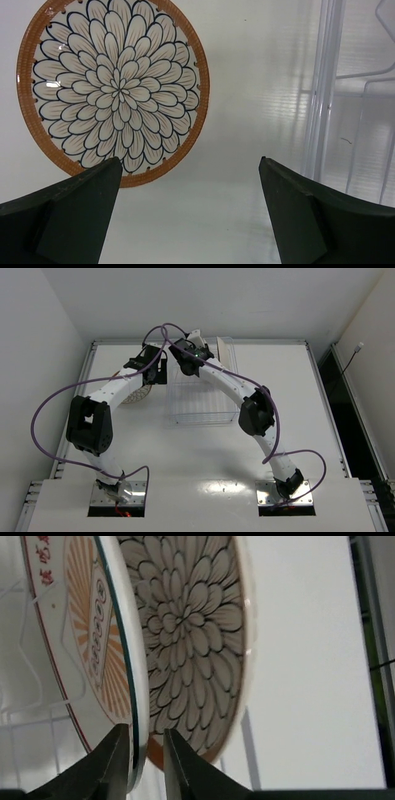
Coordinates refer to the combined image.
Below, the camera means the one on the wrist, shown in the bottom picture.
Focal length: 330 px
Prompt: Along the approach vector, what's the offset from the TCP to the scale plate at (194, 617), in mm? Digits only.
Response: 53

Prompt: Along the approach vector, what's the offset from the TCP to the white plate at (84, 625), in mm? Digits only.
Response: 78

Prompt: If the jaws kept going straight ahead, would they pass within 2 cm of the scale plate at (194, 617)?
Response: no

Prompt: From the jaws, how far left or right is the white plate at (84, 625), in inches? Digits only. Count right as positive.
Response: -1.4

